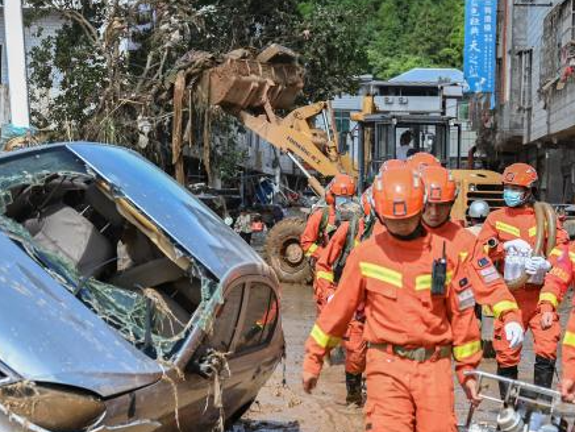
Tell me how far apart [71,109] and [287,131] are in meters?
5.76

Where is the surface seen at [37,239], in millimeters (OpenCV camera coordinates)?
(-1348, 124, 7582)

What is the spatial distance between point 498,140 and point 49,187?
3573 cm

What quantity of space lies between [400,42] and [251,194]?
30.8 m

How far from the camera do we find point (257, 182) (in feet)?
142

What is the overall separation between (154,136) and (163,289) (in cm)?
1586

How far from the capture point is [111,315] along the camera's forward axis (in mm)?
6684

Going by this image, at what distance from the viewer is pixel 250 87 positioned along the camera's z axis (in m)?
22.6

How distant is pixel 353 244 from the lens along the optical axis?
10.6 metres

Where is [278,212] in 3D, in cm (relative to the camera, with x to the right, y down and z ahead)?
(-23, -8, 3471)

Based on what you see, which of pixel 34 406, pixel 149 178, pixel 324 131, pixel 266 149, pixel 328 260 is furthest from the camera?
pixel 266 149

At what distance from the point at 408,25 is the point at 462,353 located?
222ft

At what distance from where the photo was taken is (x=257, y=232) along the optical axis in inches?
1101

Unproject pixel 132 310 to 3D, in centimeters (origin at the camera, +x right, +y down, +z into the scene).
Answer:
(-75, 46, 681)

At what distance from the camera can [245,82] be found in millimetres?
22380

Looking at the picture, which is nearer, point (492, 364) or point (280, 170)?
point (492, 364)

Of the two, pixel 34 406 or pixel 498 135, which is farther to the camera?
pixel 498 135

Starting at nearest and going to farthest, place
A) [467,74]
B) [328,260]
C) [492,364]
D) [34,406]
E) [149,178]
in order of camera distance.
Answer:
[34,406] → [149,178] → [328,260] → [492,364] → [467,74]

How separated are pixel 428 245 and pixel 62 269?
5.95 ft

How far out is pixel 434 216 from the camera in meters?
6.91

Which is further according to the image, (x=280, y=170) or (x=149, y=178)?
(x=280, y=170)

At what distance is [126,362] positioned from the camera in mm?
6256

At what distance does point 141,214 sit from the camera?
7197 millimetres
